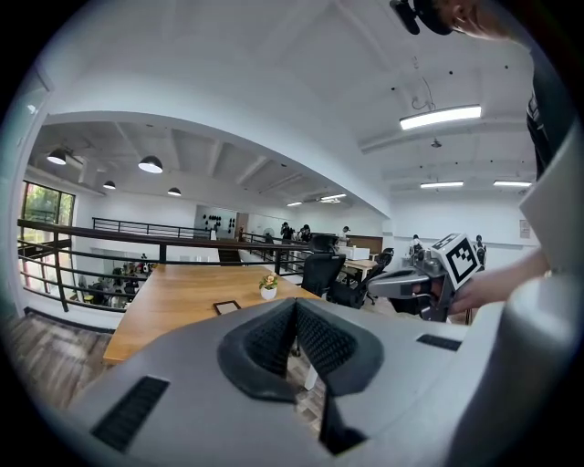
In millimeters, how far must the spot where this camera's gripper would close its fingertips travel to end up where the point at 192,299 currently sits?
727

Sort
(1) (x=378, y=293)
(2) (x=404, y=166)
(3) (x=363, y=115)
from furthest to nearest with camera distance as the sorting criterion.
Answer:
(2) (x=404, y=166)
(3) (x=363, y=115)
(1) (x=378, y=293)

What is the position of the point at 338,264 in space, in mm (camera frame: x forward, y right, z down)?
(1231, 436, 301)

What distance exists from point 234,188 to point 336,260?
5.81 m

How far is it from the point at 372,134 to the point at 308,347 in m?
3.75

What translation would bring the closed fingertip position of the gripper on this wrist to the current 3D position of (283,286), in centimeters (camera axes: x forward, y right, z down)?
(83.7, -7.3, 34.2)

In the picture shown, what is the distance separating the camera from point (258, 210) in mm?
5947

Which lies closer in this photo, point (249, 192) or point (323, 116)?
point (323, 116)

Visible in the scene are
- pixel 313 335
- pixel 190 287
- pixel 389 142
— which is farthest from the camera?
pixel 389 142

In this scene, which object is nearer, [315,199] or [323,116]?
[323,116]

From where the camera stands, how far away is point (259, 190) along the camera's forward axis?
5.92 meters

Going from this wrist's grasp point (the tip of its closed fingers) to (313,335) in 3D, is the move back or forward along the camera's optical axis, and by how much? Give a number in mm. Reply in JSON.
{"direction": "back", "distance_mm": 30}

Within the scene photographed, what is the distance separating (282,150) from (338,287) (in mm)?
1919

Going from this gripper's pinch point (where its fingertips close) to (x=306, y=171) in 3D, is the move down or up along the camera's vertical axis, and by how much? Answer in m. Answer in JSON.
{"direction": "up", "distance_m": 1.020}

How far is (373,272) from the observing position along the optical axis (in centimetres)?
141.2

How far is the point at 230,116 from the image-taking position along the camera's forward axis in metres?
1.23

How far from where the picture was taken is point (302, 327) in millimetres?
94

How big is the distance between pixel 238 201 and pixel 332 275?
5558 millimetres

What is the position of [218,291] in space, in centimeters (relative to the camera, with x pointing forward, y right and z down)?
(70.7, -42.9, 34.6)

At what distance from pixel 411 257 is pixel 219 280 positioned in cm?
520.2

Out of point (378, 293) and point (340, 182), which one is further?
point (340, 182)

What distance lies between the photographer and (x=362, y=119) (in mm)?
2133

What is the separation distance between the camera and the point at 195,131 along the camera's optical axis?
3.691ft

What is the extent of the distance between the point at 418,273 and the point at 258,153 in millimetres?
1945

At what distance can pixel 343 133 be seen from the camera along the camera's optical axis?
259.4 centimetres

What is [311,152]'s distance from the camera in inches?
79.49

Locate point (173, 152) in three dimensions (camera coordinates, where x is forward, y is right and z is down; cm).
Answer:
(332.7, -393.1, -263.8)
